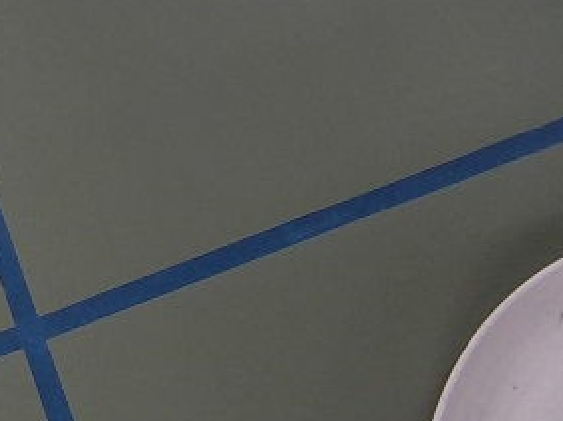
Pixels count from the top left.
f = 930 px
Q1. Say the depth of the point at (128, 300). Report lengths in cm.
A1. 38.7

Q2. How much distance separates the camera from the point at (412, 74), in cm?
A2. 41.7

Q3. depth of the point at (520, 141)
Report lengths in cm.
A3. 41.7

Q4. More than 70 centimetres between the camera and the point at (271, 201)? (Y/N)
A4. N

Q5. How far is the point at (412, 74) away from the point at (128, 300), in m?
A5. 0.159

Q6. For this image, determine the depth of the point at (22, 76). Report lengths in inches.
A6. 15.7

